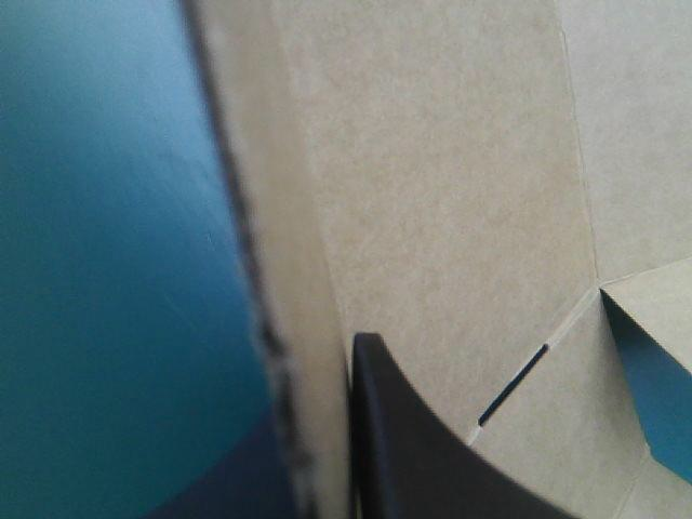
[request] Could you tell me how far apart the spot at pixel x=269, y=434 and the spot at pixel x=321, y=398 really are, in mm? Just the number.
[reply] 13
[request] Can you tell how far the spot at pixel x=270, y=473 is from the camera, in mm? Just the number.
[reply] 68
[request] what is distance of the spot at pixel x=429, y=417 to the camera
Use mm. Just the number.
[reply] 83
